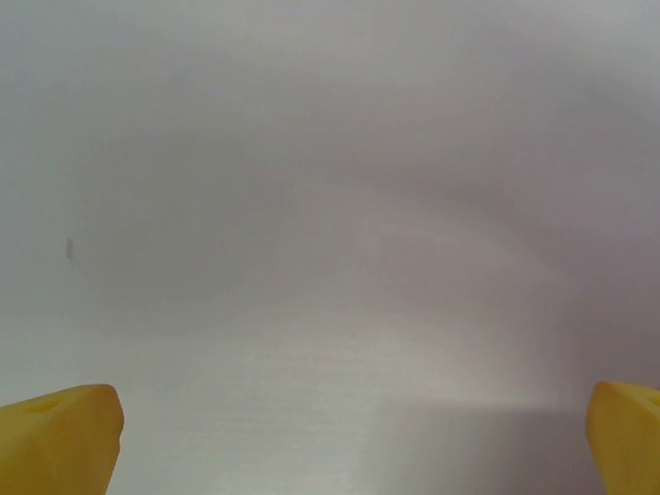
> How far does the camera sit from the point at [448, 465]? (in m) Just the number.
0.183
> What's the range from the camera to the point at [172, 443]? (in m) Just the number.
0.152
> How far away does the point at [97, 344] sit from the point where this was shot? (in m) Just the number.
0.149
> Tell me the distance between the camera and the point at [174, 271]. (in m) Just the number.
0.158
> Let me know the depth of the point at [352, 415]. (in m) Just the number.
0.173
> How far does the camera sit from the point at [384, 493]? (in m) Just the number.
0.173
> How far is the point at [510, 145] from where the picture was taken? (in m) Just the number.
0.210
